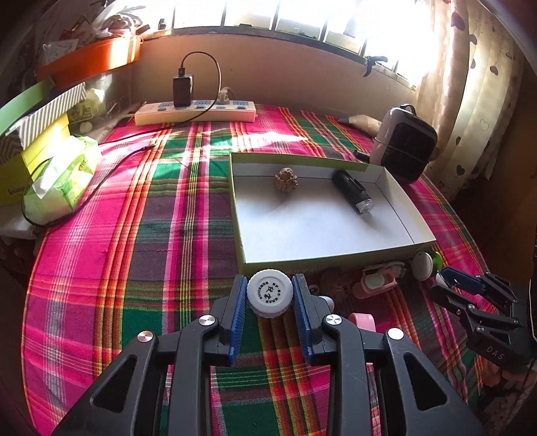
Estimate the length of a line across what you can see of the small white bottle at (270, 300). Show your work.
Real size ≈ 2.8 cm
Edges: (270, 269), (270, 318)
Size in the image = 318 - 269 = 49 px
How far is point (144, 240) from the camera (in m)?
0.175
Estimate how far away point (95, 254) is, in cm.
15.2
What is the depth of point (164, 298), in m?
0.146
